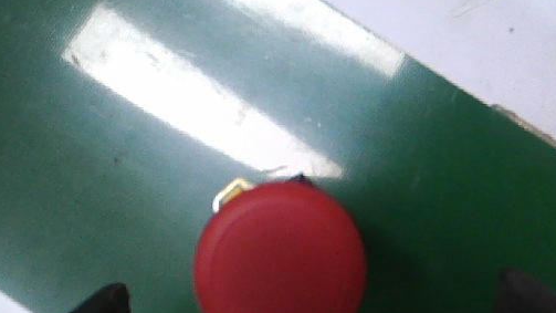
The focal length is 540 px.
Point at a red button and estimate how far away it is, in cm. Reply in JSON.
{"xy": [281, 261], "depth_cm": 11.6}
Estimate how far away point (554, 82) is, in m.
0.260
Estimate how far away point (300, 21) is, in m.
0.195
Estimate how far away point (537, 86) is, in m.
0.260
